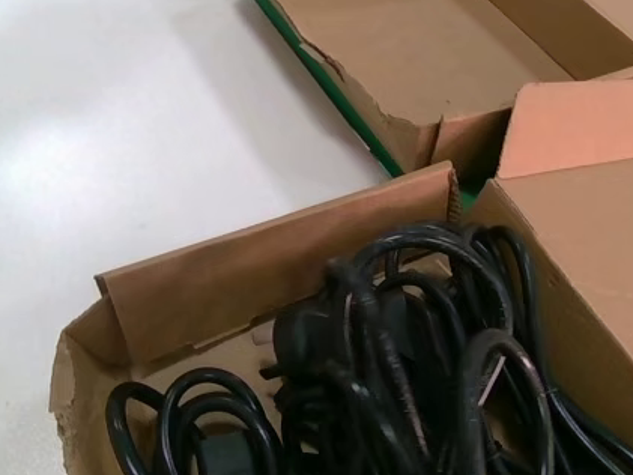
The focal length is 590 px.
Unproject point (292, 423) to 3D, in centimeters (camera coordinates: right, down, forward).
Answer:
(-1.0, 8.0, 25.3)

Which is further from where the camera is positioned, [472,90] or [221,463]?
[472,90]

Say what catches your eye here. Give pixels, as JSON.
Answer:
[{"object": "tangled cords", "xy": [412, 375]}]

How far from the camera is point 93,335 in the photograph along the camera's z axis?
247 mm

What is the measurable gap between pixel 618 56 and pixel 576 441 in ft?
0.927

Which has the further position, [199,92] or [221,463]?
[199,92]

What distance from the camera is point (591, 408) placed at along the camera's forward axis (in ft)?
0.860

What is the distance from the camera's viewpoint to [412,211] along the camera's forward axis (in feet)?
0.974

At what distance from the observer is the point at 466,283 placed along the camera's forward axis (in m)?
0.241

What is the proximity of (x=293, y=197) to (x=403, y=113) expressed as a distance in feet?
0.325

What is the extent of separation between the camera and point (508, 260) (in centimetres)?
27.0

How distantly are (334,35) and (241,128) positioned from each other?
111 mm

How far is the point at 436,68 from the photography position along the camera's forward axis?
16.43 inches

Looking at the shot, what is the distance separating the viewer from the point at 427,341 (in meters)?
0.238

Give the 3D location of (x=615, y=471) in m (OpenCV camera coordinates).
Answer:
(0.117, 0.092, 0.217)

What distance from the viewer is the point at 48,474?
9.93 inches

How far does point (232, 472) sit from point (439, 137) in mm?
192

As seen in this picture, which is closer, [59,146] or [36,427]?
[36,427]
